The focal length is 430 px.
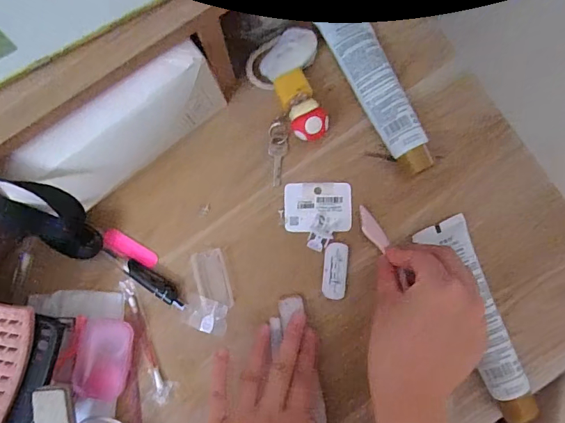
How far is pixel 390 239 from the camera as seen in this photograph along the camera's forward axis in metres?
0.363

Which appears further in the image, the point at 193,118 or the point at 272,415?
the point at 193,118

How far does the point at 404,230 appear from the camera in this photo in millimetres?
364

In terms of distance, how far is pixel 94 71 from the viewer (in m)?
0.247

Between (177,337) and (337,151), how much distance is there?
205 millimetres

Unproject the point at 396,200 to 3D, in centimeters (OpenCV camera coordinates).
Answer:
(9.7, -0.9, 37.0)

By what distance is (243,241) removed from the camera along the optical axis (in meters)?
0.362

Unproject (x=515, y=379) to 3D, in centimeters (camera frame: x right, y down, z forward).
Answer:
(17.6, 12.6, 32.7)

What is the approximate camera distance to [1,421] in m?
0.306

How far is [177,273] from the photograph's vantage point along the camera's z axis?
358mm

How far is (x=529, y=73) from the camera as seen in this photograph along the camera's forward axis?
1183mm

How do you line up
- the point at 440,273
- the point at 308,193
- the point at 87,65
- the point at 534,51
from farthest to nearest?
the point at 534,51 > the point at 308,193 > the point at 440,273 > the point at 87,65

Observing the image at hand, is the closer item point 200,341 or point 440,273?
point 440,273

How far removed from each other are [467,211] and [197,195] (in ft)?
0.740

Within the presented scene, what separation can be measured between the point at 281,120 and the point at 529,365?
0.280m

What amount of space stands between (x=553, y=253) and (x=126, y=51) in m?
0.355

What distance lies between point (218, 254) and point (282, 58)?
168 millimetres

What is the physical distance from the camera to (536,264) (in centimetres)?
36.0

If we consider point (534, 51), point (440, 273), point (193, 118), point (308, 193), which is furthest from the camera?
point (534, 51)

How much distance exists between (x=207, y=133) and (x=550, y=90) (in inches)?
44.32

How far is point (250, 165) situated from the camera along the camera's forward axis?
0.370 m

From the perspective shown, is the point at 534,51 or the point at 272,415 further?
the point at 534,51

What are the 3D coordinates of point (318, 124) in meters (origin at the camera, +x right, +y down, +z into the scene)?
(0.028, -0.069, 0.345)
